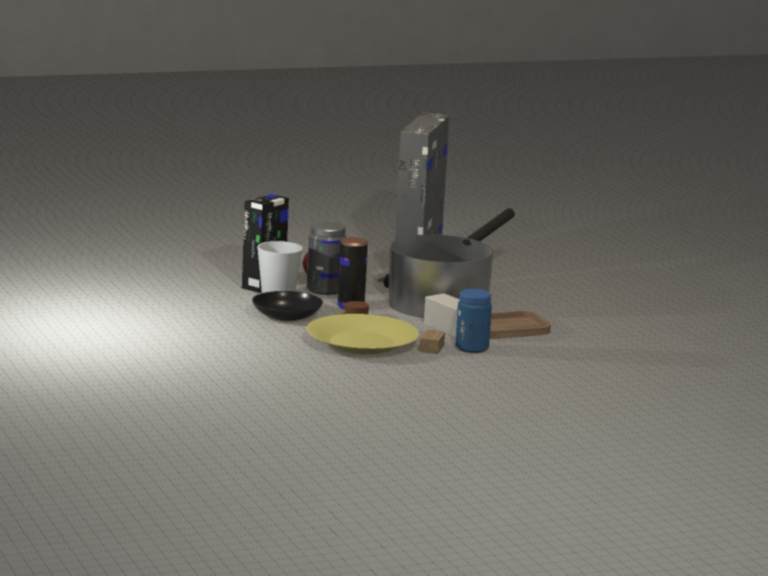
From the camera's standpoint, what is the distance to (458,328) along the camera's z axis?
4144mm

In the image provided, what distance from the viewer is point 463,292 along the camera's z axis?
414.1 cm

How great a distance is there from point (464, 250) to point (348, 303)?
0.30 meters

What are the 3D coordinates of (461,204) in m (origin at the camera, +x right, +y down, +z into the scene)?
(0.177, -0.192, 5.207)

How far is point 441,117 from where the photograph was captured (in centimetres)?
458.6

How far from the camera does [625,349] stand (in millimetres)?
4211

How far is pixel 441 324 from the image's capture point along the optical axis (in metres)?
4.26

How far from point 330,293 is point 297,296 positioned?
0.11m

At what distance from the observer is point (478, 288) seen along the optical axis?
4.35 metres

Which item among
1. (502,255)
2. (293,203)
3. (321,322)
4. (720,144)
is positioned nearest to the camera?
(321,322)

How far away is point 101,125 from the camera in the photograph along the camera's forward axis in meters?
5.80

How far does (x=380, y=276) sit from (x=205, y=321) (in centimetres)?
48.8

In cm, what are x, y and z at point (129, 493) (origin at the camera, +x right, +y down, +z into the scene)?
(-38.2, 30.8, 340.3)

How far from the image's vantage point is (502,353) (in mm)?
4151

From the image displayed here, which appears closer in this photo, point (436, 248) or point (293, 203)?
point (436, 248)

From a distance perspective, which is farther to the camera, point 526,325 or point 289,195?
point 289,195

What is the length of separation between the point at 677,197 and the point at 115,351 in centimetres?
180.1
